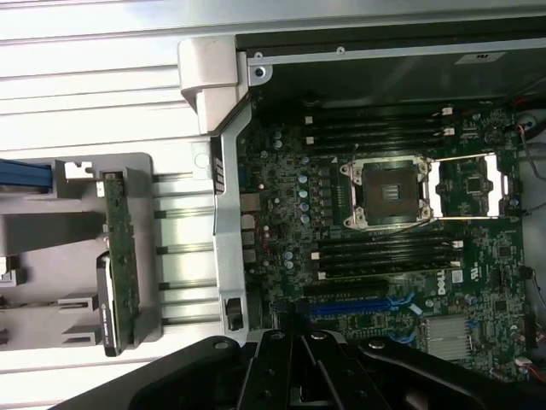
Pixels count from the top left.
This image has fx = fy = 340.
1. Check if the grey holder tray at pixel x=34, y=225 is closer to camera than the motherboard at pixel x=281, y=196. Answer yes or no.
Yes.
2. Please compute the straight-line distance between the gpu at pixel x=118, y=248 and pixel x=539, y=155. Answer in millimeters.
approx 454 mm
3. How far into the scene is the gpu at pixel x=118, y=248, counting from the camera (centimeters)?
Close to 30.0 cm.
